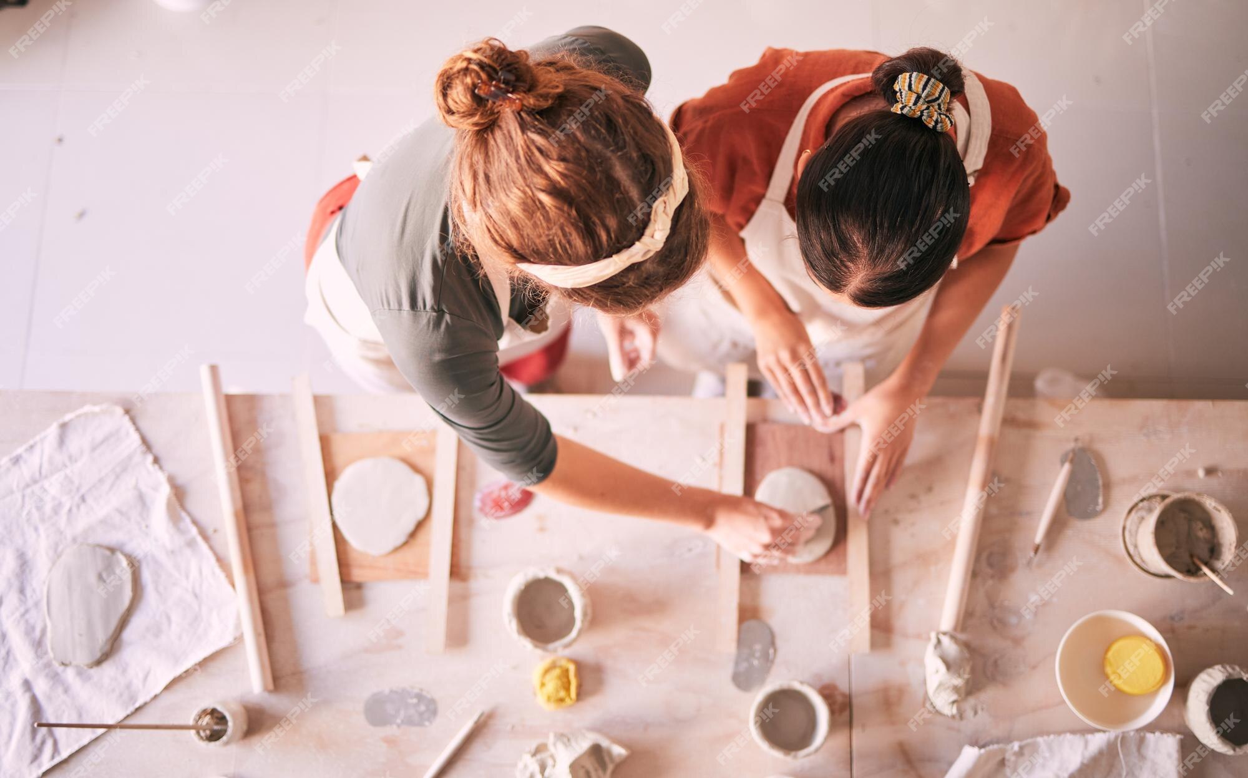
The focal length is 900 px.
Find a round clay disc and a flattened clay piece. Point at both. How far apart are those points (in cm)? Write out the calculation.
Round clay disc: pixel (378, 504), depth ≈ 116.5 cm
Flattened clay piece: pixel (87, 602), depth ≈ 113.4 cm
Gap across the image ≈ 37.7 cm
Depth gap = 116.5 − 113.4 = 3.1 cm
Total distance = √(gap across the image² + depth gap²) = √(37.7² + 3.1²) = 37.8 cm
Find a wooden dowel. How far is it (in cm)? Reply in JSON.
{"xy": [237, 531], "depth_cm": 115.4}
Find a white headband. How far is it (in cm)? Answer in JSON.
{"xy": [631, 251], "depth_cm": 73.6}
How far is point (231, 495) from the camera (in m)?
1.163
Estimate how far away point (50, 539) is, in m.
1.164
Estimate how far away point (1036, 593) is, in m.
1.147
